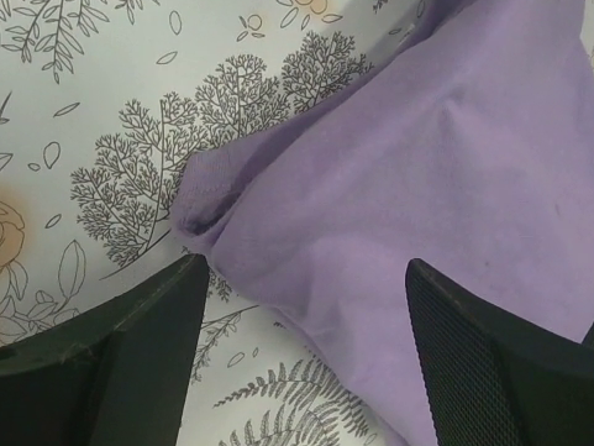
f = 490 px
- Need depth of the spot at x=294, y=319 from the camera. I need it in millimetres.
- 196 millimetres
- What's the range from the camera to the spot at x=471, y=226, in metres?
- 0.215 metres
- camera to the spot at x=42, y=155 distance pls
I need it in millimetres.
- 153 millimetres
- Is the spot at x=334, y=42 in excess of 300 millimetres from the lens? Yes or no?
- no
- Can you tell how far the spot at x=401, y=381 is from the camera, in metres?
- 0.218 metres
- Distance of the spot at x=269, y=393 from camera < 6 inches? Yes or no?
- no
